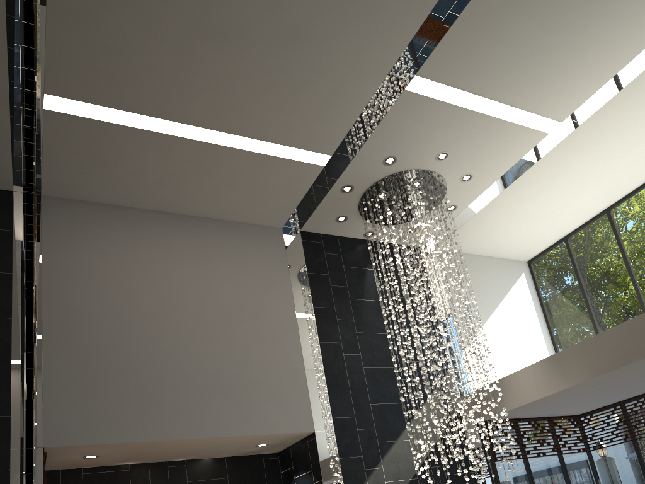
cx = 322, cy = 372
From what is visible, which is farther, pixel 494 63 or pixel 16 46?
pixel 494 63

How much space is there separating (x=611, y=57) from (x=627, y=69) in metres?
0.36

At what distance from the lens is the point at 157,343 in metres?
6.65

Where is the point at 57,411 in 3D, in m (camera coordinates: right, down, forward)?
(-2.86, 0.42, 5.87)

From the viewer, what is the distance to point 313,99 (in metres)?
5.90

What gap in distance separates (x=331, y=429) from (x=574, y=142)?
5.09 metres

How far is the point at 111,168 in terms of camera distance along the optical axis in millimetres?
6395

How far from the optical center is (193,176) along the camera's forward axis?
676cm

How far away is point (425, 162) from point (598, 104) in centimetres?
216

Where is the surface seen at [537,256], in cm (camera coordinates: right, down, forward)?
(412, -223, 1041)

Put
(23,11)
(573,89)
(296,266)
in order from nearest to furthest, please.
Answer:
(23,11) < (573,89) < (296,266)

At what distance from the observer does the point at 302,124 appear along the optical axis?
6.22 metres

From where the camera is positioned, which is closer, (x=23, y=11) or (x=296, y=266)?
(x=23, y=11)

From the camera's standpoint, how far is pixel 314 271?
8142 mm

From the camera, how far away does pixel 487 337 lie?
9369mm

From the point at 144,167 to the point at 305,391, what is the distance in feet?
11.2

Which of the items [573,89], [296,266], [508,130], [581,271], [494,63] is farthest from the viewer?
[581,271]

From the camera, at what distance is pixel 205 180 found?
22.5 ft

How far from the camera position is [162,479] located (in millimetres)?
7388

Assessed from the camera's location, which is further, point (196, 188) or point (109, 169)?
point (196, 188)

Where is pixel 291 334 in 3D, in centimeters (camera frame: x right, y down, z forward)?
(-43, -53, 757)

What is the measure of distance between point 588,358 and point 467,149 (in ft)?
10.2

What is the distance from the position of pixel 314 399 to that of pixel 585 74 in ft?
16.5
